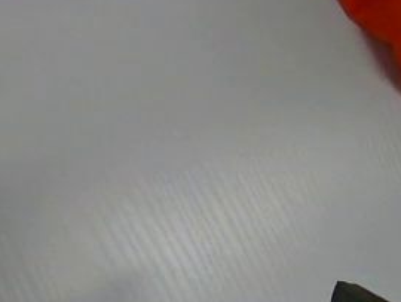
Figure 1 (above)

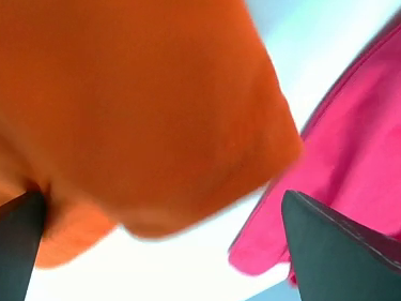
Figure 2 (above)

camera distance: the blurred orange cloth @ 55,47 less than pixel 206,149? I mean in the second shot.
yes
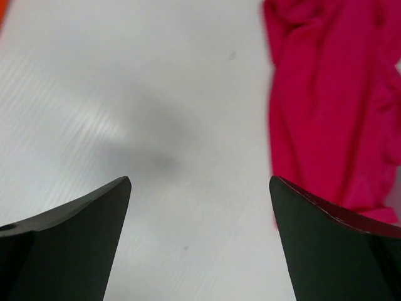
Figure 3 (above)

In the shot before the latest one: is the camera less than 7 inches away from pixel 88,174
yes
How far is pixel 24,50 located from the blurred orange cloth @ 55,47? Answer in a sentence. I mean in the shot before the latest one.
My estimate is 0.3 inches.
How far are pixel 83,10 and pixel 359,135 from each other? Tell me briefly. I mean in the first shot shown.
Around 6.4 inches.
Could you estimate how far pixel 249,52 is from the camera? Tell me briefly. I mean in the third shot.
11.9 inches.
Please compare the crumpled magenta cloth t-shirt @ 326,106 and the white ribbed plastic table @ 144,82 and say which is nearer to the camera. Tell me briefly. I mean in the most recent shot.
Closer: the white ribbed plastic table
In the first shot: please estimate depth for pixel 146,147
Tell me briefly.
11.8 inches or so.
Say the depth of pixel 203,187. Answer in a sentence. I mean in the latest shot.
The depth is 11.7 inches.
